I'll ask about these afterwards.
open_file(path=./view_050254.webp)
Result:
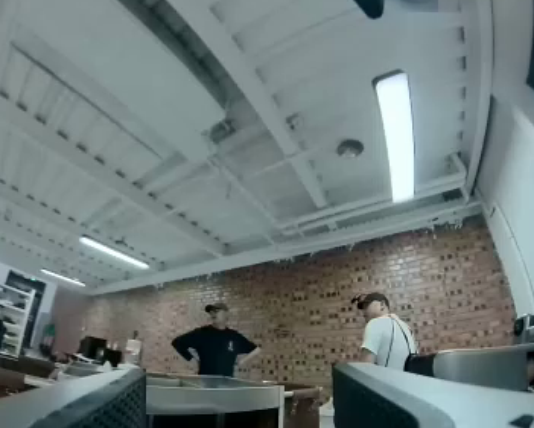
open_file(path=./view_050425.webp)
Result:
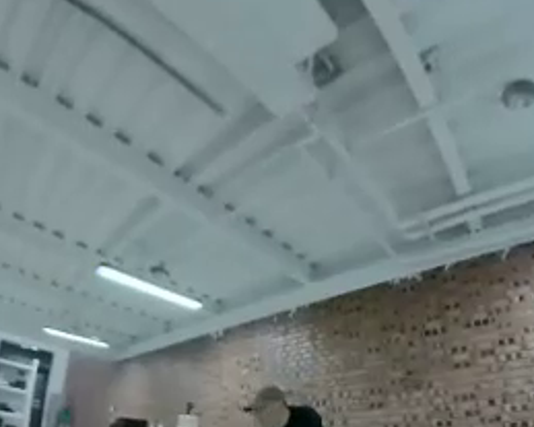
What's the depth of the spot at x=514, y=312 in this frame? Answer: 1.79 meters.
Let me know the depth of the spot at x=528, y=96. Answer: 1.27 meters.
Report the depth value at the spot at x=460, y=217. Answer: 2.19 meters.
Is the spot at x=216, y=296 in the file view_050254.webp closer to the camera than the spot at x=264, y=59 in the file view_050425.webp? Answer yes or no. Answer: No.
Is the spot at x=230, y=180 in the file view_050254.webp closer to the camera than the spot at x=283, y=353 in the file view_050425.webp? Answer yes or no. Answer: Yes.
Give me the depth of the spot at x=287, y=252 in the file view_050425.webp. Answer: 3.34 meters.
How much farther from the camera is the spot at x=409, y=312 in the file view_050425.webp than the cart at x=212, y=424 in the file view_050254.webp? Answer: 1.58 meters.
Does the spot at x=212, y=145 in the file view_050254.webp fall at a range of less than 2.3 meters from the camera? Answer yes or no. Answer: Yes.
